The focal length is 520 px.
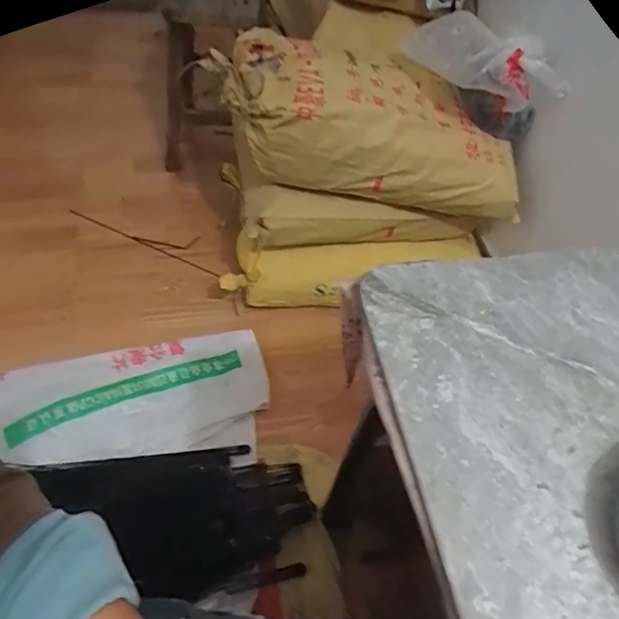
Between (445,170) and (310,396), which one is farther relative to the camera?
(310,396)

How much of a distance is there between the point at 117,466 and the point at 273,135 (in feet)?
2.414

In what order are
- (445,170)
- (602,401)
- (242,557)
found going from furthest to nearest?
(445,170) > (242,557) > (602,401)

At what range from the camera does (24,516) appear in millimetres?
283

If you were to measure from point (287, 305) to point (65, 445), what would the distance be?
615 millimetres

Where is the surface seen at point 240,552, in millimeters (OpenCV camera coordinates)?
(-124, 436, 935)

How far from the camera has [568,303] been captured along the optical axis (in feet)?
1.479

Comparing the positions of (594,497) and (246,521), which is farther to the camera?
(246,521)

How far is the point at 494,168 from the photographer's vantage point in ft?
3.868

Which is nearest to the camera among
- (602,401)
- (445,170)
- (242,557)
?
(602,401)

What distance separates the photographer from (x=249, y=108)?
1.047 meters

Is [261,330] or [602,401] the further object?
[261,330]

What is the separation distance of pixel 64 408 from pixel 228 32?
112.4 centimetres

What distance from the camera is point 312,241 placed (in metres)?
1.263

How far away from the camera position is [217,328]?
138.0 cm

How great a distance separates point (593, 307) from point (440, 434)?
0.653ft

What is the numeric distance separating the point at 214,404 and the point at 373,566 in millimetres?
480

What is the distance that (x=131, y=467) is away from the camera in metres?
1.051

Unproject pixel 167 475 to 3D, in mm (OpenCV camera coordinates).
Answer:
(-279, 325, 1019)

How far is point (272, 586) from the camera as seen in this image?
968mm

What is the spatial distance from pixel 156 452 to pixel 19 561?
902 mm

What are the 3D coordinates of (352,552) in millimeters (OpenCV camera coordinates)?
(85, 480, 1027)

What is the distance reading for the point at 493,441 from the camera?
0.361m
